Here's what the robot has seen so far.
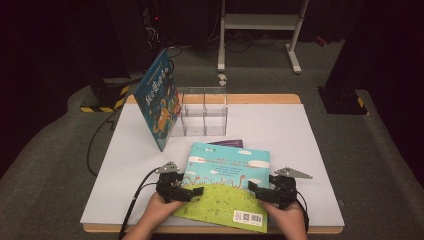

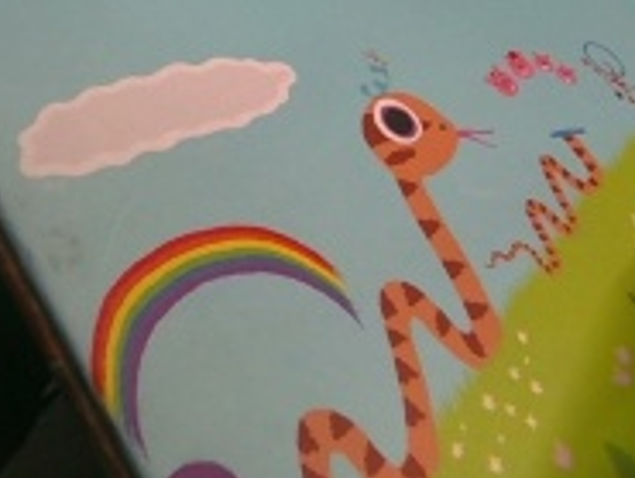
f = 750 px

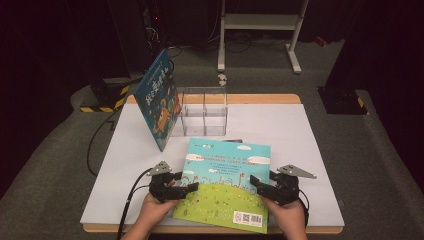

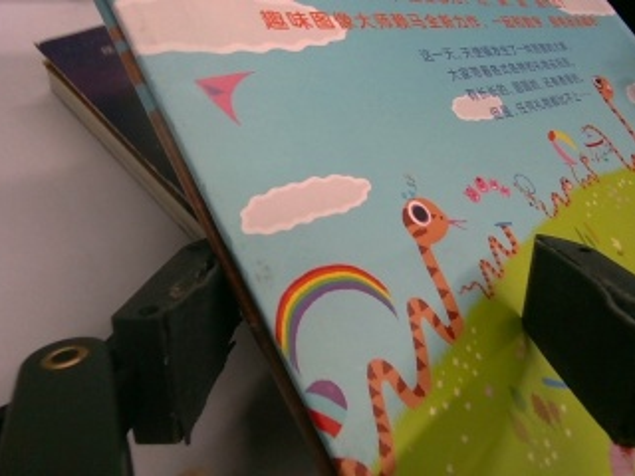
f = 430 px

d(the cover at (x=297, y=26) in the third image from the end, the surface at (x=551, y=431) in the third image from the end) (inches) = 2
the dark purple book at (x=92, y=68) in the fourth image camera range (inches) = 6
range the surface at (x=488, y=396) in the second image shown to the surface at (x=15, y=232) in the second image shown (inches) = 2
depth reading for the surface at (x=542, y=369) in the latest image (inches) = 4
